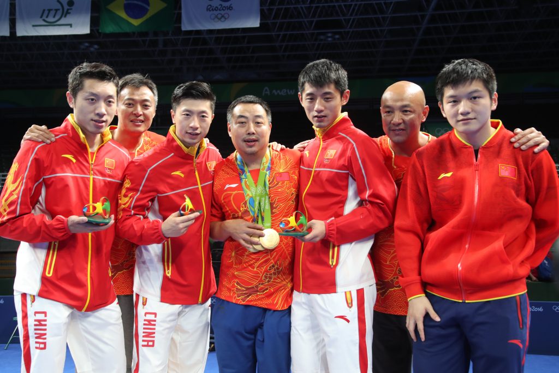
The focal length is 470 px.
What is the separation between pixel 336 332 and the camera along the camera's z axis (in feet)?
9.31

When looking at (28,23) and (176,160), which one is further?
(28,23)

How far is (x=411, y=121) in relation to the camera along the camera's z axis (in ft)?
11.0

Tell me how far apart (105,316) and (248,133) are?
1.50 meters

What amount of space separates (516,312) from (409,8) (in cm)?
1382

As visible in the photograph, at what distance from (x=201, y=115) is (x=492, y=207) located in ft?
6.28

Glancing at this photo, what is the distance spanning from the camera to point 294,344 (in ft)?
9.73

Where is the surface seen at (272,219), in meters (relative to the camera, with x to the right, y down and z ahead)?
(-0.05, 0.22, 3.14)

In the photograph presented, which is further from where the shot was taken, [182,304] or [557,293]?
[557,293]

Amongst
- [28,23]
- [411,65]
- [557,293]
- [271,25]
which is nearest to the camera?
[557,293]

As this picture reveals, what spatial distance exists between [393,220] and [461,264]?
64 cm

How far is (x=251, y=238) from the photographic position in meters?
2.99

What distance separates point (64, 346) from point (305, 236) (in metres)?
1.64

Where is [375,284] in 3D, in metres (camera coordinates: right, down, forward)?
(0.65, 0.67, 3.18)

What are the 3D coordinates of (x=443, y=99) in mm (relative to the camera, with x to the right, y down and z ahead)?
(945, -500, 2701)

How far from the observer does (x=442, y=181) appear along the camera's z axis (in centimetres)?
266

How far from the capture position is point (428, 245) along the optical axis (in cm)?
263

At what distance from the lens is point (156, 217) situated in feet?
10.5

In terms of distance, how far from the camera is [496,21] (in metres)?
14.7

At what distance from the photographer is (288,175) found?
3.22 m

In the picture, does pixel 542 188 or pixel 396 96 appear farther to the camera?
pixel 396 96

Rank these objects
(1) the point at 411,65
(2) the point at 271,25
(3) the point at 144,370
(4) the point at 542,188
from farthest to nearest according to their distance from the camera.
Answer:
(1) the point at 411,65
(2) the point at 271,25
(3) the point at 144,370
(4) the point at 542,188

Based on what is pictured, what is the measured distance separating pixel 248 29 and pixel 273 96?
258 cm
